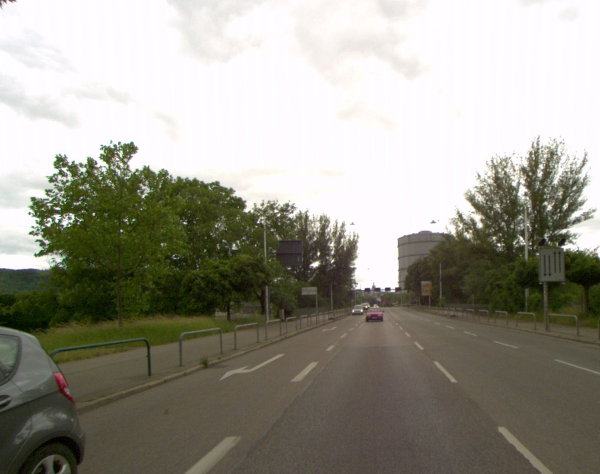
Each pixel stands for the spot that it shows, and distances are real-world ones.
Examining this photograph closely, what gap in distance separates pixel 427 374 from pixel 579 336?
1272 cm

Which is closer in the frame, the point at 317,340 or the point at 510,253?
the point at 317,340

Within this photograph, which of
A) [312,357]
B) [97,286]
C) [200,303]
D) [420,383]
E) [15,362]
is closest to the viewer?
[15,362]

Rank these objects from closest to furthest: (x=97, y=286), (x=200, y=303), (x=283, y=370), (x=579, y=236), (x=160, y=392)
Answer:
(x=160, y=392), (x=283, y=370), (x=200, y=303), (x=97, y=286), (x=579, y=236)

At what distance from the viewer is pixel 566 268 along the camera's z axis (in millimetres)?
18850

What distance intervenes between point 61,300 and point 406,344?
23019 mm

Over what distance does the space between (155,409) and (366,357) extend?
6.91 meters

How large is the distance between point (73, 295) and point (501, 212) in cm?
4064

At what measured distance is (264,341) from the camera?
19941 mm

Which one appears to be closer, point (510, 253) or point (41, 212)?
point (41, 212)

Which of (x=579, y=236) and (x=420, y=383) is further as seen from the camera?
(x=579, y=236)

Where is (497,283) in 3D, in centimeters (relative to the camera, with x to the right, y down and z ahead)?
(1759, 400, 3461)

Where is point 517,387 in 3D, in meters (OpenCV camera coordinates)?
(4.46, 3.01, 7.56)

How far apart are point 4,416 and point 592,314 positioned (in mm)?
26134

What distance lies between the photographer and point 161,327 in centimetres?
2309

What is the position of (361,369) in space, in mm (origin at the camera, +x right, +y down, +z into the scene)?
(1625, 3417, 10411)

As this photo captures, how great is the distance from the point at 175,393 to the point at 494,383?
270 inches

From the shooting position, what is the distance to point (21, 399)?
3376mm

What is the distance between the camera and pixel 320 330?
2808 cm

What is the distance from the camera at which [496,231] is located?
4182 cm

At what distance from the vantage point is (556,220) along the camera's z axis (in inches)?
1612

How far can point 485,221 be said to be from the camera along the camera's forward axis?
42.1 metres

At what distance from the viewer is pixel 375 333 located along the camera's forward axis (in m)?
22.9
